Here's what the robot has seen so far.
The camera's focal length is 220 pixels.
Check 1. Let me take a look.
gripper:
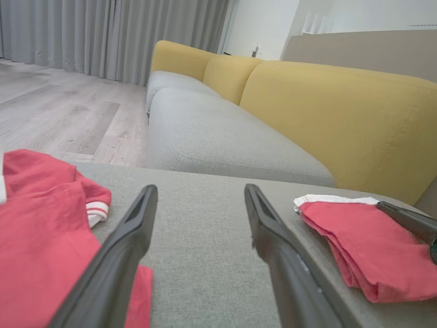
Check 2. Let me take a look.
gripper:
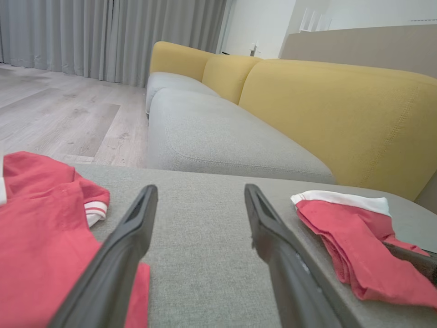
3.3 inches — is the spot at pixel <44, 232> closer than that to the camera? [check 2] No.
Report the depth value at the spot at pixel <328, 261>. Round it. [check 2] Approx. 10 inches.
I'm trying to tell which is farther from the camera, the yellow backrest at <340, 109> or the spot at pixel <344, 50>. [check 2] The spot at pixel <344, 50>.
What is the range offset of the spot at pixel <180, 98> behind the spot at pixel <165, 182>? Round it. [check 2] Approx. 31 inches.
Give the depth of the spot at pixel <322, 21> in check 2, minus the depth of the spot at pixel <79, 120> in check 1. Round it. 12 inches.
